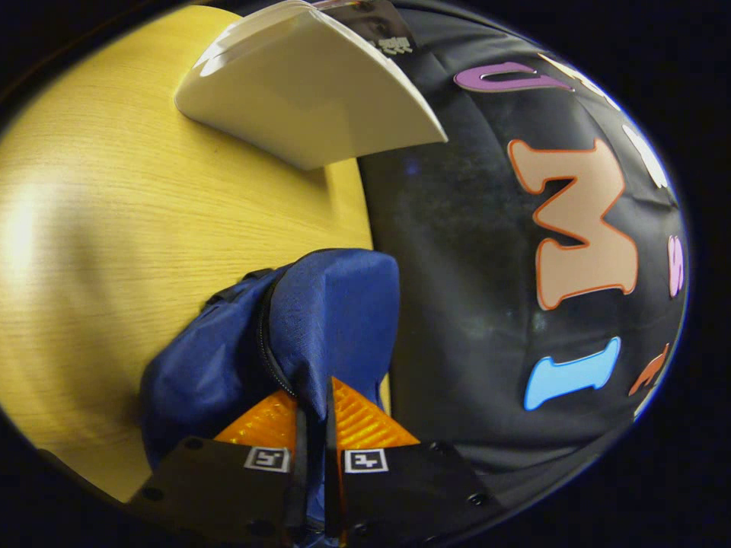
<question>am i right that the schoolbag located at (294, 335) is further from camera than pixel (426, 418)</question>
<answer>No.</answer>
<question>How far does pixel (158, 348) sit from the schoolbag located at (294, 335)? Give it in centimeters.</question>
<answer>Straight line: 8.4 cm.</answer>
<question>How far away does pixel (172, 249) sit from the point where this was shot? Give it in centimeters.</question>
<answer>Its depth is about 11.4 cm.</answer>
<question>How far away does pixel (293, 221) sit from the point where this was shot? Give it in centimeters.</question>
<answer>That's 24.9 cm.</answer>
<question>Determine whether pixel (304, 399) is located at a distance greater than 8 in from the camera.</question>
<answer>No.</answer>
